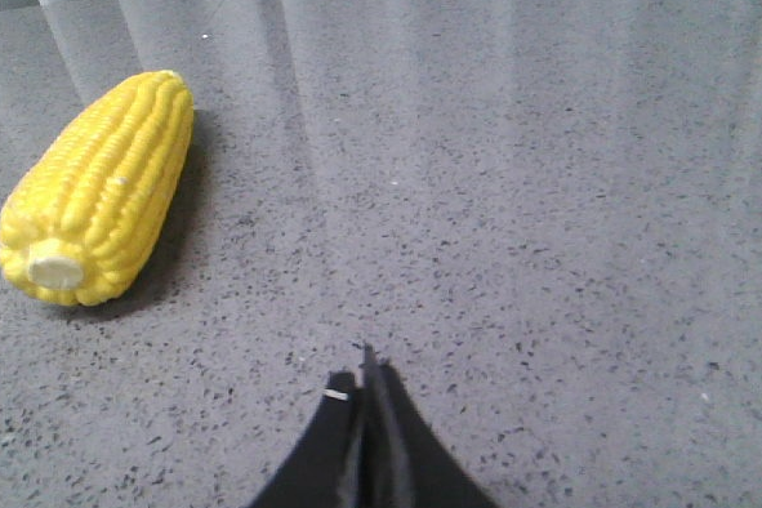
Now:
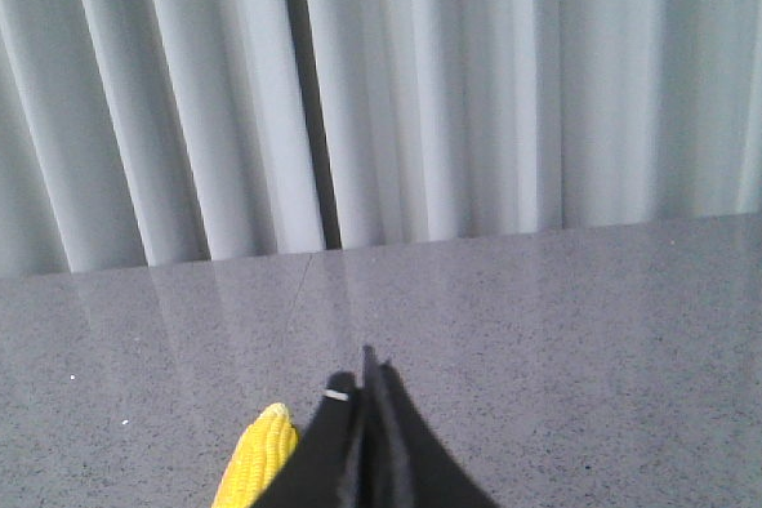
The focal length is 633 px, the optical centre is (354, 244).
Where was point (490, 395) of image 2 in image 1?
[447, 64]
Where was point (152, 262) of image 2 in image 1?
[45, 1]
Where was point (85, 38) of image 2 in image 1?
out of view
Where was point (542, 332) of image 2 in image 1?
[514, 11]
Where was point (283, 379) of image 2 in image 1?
[188, 75]
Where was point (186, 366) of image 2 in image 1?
[70, 76]
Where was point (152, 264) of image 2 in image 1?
[45, 3]
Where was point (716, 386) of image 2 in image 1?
[731, 31]
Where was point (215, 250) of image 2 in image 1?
out of view
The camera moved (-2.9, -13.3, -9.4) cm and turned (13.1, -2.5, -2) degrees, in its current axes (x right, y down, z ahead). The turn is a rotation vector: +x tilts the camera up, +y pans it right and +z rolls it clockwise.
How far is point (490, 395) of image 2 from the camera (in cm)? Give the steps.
In image 1: (447, 64)
Lens distortion: small
Without the rotation = (447, 64) rotated by (-13.1, 2.5, 2) degrees = (475, 216)
Disparity in y = 216 - 395 = -179 px
Pixels from centre = 216 - 244 = -28 px
Depth = (focal length * move down - pixels from centre * move ahead) / disparity = (633 * (-13.3) - (-28) * (-9.4)) / (-179) = (-8418.9 - 263.2) / (-179) = -8682.1 / (-179) = 48.5 cm
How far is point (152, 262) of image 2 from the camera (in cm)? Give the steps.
In image 1: (45, 1)
Lens distortion: small
Without the rotation = (45, 1) rotated by (-13.1, 2.5, 2) degrees = (101, 150)
Disparity in y = 150 - 262 = -112 px
Pixels from centre = 150 - 244 = -94 px
Depth = (focal length * move down - pixels from centre * move ahead) / disparity = (633 * (-13.3) - (-94) * (-9.4)) / (-112) = (-8418.9 - 883.6) / (-112) = -9302.5 / (-112) = 83.1 cm
